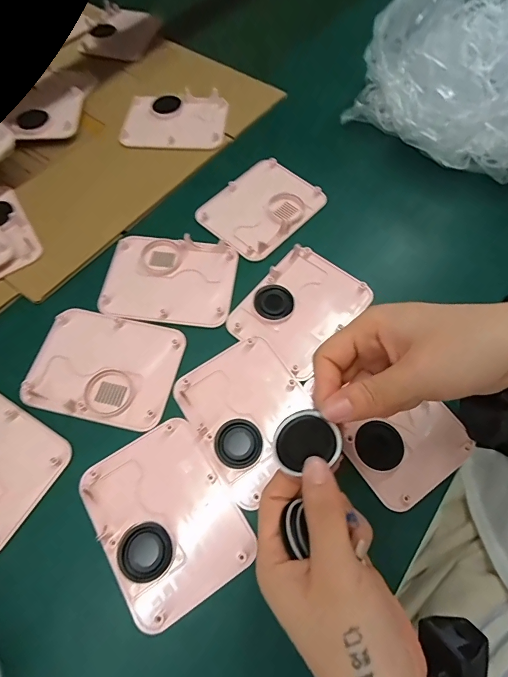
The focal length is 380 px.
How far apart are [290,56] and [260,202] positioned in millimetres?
1151

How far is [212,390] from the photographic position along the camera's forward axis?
1.096 feet

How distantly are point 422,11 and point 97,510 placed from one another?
0.553m

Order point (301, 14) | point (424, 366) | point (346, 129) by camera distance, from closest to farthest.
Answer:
point (424, 366) → point (346, 129) → point (301, 14)

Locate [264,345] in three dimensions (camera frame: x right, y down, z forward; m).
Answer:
(0.010, 0.006, 0.349)

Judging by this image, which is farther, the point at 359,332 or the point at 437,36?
the point at 437,36

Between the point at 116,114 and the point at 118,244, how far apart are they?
0.720 feet

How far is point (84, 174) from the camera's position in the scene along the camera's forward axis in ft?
1.468

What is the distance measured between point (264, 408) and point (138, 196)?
28.5cm

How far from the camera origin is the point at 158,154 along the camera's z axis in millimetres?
455

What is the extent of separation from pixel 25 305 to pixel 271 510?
30.6 centimetres

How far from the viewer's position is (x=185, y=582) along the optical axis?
27.0cm

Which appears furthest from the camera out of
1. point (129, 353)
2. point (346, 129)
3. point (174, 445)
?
point (346, 129)

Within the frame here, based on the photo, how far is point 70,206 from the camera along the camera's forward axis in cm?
42.6

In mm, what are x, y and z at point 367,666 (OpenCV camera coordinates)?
(48, 139, 161)

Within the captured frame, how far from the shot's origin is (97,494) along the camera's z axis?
0.294m

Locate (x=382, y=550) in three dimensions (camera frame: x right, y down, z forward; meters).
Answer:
(0.098, 0.161, 0.290)

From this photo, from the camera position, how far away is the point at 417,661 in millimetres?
181

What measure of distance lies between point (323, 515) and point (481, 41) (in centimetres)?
49.7

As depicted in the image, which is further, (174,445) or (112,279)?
(112,279)

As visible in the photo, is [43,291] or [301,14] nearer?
[43,291]

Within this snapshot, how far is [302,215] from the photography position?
42.3 cm

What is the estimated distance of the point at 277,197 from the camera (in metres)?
0.425
